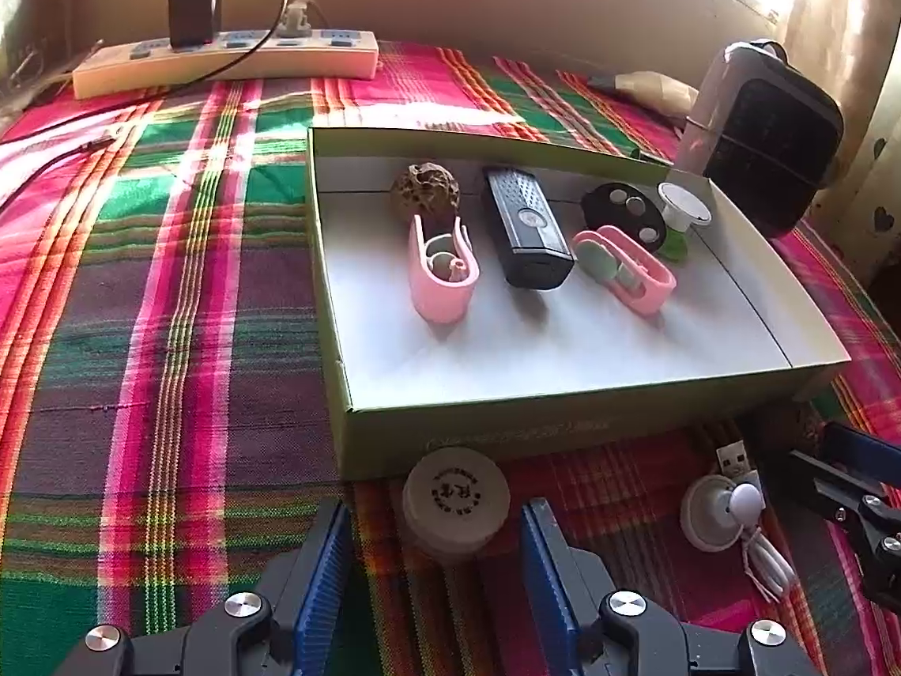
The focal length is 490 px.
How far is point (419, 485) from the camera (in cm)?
11.9
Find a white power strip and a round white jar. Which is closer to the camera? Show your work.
White power strip: pixel (300, 63), depth ≈ 30.4 cm
Round white jar: pixel (456, 499), depth ≈ 11.9 cm
Compare the depths: 11.9 < 30.4
Closer: round white jar
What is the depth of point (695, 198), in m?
0.230
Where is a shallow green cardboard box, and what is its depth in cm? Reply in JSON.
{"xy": [559, 416], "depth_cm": 12.9}
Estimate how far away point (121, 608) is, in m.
0.100
